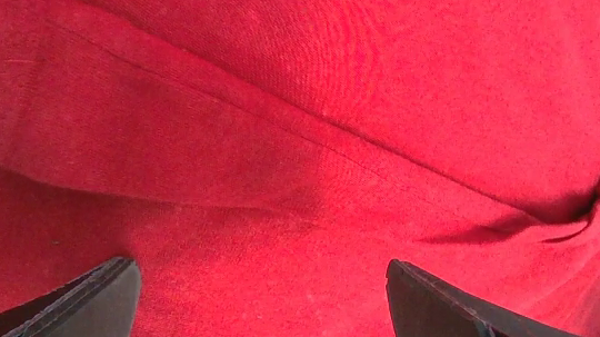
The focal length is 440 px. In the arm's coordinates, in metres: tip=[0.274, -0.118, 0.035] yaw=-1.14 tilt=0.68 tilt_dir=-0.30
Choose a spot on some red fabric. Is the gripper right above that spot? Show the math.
Red fabric: at (267, 122)
Where the gripper would land: (230, 240)
Error right in the image: about 0.014 m
Error up in the image: about 0.044 m
Image right, in the arm's axes = (cos(yaw), sin(yaw)) = (cos(-1.14), sin(-1.14)) = (0.418, -0.909)
Image up, in the arm's axes = (-sin(yaw), cos(yaw)) = (0.909, 0.418)
Move = error right * image right + error up * image up = 0.014 * (0.418, -0.909) + 0.044 * (0.909, 0.418) = (0.046, 0.006) m
Goal = tip + move = (0.274, -0.118) + (0.046, 0.006) = (0.320, -0.112) m
Length of the move = sqrt(0.046^2 + 0.006^2) = 0.046 m
Lined up (within 0.02 m)? 0.046 >= 0.02, so no
